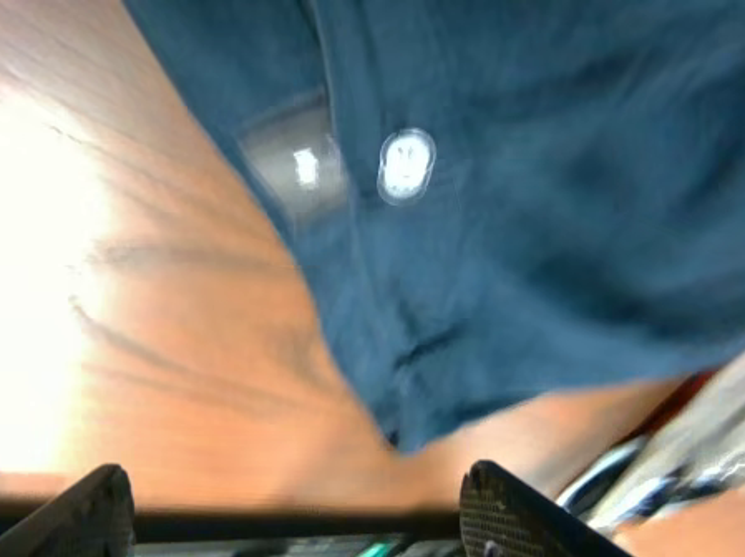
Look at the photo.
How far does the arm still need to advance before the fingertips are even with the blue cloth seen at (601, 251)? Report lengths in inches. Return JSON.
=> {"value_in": 6.8}
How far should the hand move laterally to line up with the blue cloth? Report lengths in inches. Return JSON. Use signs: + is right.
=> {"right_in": 5.8}
